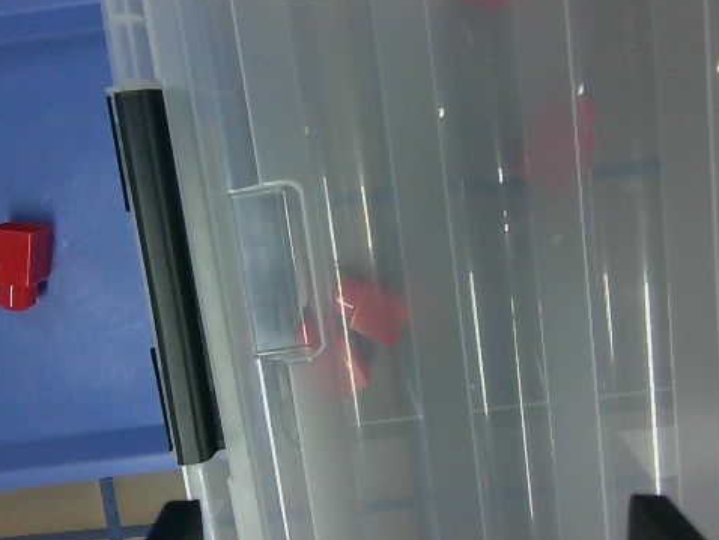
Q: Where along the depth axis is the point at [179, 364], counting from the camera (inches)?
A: It's 12.9 inches away.
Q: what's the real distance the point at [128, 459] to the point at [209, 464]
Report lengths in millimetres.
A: Estimated: 194 millimetres.
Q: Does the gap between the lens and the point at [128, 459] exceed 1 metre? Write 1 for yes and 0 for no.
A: 0
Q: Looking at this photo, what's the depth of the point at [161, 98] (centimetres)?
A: It's 31.1 centimetres away.
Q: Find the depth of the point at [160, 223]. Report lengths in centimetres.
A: Roughly 31.5 centimetres from the viewpoint.
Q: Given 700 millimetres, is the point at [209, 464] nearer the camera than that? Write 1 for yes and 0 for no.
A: 1
